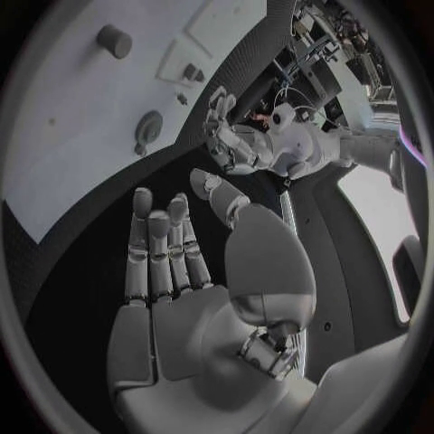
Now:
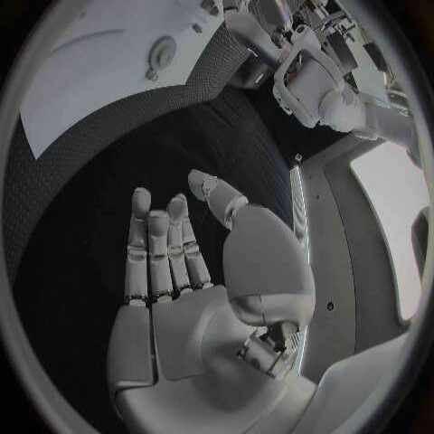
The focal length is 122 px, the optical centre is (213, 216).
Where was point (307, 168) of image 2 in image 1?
[296, 192]
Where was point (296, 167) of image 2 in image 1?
[285, 193]
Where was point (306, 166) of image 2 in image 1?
[295, 191]
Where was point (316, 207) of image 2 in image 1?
[306, 231]
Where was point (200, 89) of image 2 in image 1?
[188, 141]
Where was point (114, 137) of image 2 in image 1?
[108, 205]
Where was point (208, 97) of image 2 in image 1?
[197, 144]
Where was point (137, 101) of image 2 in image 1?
[128, 172]
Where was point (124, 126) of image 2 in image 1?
[117, 194]
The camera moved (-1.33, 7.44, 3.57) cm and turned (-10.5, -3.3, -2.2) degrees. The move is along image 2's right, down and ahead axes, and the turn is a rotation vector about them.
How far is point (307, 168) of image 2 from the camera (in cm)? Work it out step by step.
Same point in image 1: (296, 192)
Lens distortion: too large to triangulate
Depth by eye ≈ 232.6 cm
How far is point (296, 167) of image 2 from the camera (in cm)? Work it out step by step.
Same point in image 1: (285, 193)
Lens distortion: too large to triangulate
Depth by eye ≈ 279.0 cm
